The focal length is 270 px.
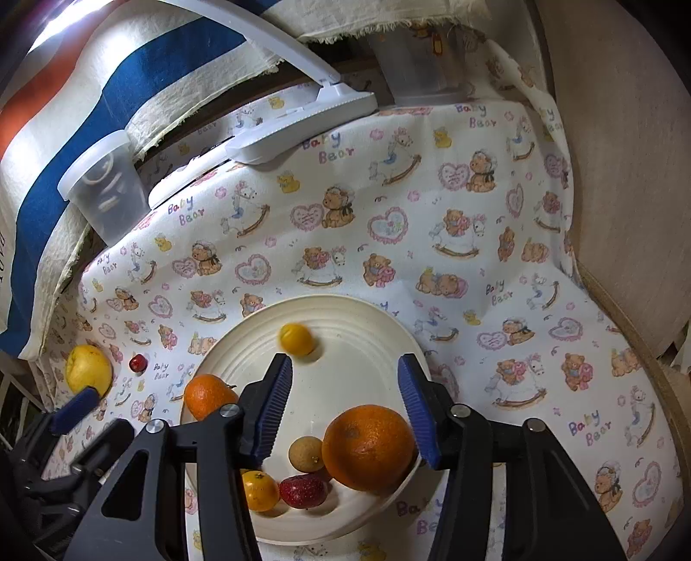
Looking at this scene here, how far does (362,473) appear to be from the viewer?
105mm

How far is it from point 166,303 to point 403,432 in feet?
0.895

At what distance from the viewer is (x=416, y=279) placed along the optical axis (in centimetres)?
24.7

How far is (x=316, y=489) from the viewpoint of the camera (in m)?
0.116

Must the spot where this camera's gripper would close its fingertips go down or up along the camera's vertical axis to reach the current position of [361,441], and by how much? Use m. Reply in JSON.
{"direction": "down", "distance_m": 0.036}

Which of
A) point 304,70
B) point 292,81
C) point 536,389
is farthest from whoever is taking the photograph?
point 292,81

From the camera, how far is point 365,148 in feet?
0.602

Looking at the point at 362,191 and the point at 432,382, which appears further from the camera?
the point at 362,191

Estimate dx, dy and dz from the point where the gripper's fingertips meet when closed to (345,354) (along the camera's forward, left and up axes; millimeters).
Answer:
(72, 1, -12)

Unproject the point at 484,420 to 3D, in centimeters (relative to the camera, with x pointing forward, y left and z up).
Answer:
(6.7, -4.3, -4.0)

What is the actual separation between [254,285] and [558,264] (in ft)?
1.077

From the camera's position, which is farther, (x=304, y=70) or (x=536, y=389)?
(x=304, y=70)

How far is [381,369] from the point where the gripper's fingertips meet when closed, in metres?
0.058

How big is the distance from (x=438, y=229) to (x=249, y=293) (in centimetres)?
19.0

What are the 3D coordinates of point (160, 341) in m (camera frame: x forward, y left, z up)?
(0.275, 0.237, -0.065)

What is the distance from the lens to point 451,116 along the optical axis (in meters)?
0.171

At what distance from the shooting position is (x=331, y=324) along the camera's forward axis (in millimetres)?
220

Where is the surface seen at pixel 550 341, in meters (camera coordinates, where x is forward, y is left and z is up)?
(0.166, -0.168, -0.042)

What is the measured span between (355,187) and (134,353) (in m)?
0.360

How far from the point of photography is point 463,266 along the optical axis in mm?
223

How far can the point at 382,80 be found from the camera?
229 millimetres

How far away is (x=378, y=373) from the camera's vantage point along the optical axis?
0.178 metres

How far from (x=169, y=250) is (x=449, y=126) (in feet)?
0.892

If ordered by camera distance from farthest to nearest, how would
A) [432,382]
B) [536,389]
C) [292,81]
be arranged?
[292,81], [536,389], [432,382]

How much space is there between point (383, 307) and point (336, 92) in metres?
0.201

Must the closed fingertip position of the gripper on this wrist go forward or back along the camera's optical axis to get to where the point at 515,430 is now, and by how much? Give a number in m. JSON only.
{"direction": "back", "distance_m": 0.065}

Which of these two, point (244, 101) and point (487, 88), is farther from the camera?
point (244, 101)
